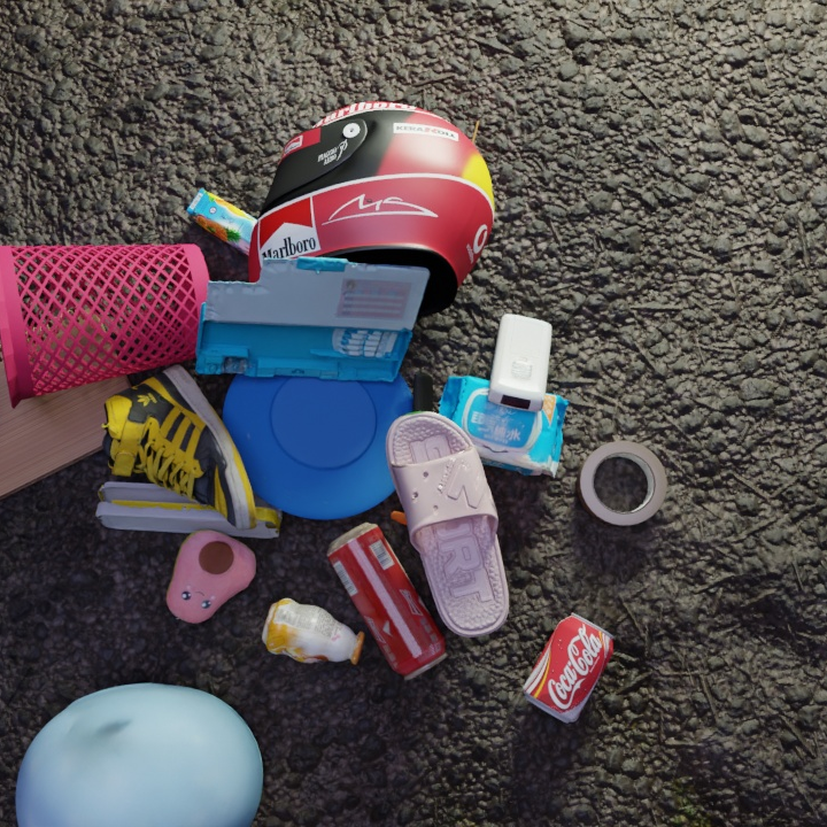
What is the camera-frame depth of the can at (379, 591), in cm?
115.9
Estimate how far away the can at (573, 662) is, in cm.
113.3
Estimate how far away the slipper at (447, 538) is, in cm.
107.1
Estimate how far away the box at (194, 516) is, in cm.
119.7
